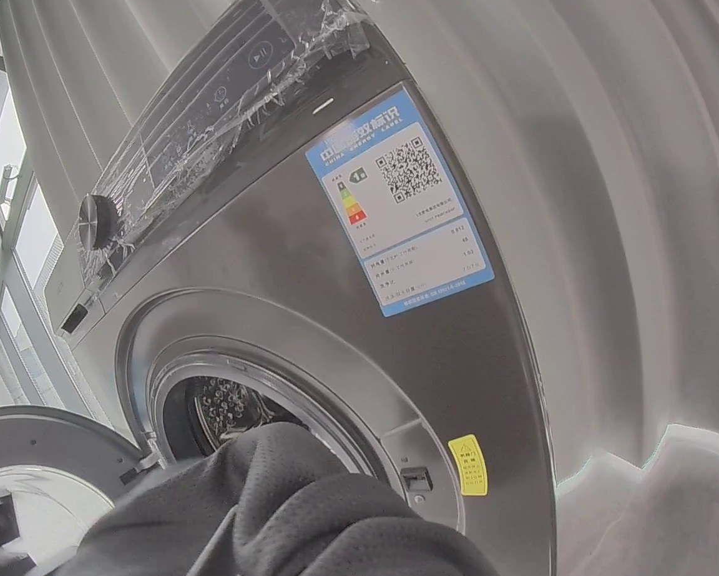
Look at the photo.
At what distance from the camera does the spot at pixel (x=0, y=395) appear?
roughly 186.3 cm
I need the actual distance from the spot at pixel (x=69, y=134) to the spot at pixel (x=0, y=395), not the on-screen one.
roughly 332.6 cm
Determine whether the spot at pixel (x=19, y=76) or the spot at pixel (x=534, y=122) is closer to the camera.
the spot at pixel (x=534, y=122)
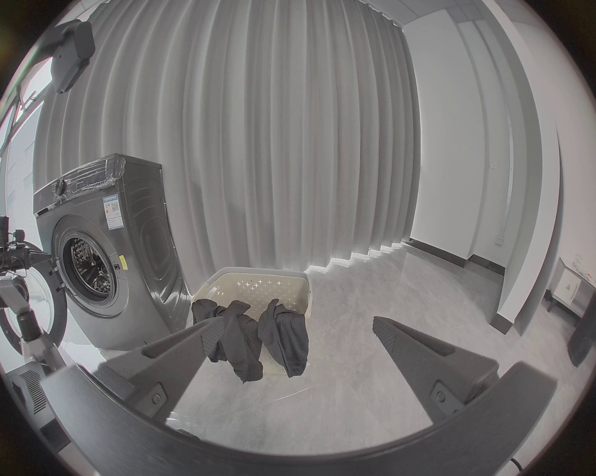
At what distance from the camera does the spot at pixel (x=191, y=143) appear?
roughly 69.9 cm
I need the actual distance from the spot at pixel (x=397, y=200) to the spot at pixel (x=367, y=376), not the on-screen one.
roughly 151.1 cm
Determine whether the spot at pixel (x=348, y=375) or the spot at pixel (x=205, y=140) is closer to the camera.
the spot at pixel (x=348, y=375)
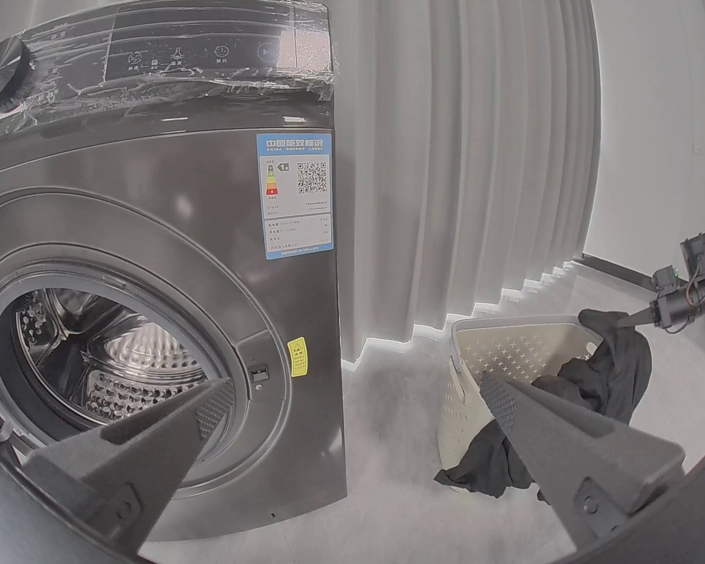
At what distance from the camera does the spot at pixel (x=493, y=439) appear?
roughly 36.0 cm
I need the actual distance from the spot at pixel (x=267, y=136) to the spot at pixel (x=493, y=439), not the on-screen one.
roughly 50.2 cm
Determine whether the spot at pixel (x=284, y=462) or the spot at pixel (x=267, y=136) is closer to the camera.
the spot at pixel (x=267, y=136)
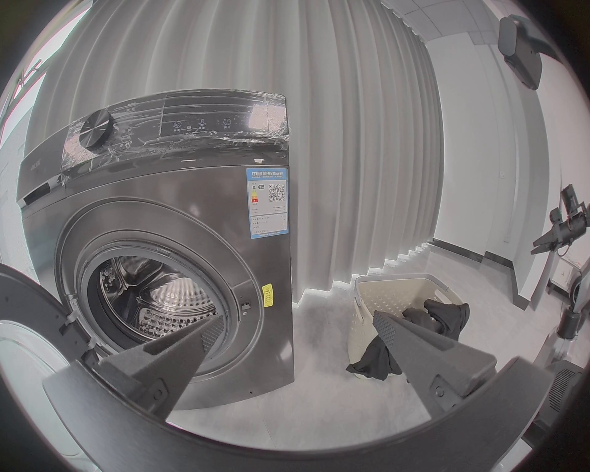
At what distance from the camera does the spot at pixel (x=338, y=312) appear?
roughly 84.3 cm
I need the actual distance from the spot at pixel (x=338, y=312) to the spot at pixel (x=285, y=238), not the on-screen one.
roughly 76.1 cm
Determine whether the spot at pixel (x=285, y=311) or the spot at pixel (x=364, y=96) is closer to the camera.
the spot at pixel (x=285, y=311)
